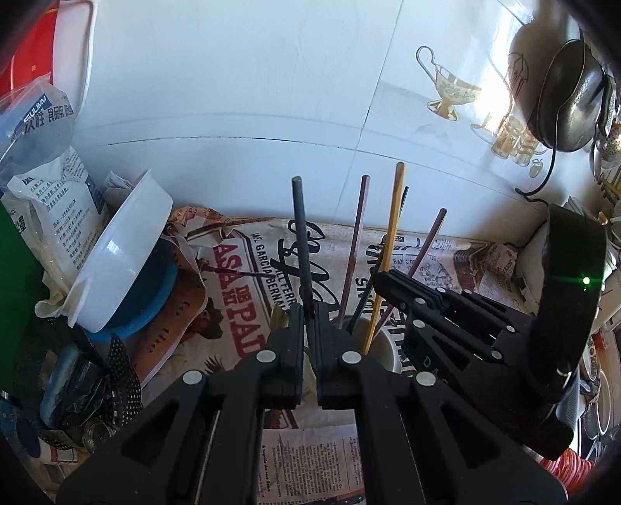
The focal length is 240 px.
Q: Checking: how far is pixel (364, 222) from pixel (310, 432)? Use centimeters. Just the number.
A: 30.5
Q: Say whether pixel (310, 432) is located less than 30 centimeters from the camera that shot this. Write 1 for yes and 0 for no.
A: 1
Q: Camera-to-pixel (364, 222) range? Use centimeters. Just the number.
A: 36.9
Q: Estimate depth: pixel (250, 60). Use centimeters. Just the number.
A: 17.7
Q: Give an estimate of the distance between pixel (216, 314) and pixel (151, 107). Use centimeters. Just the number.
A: 26.6
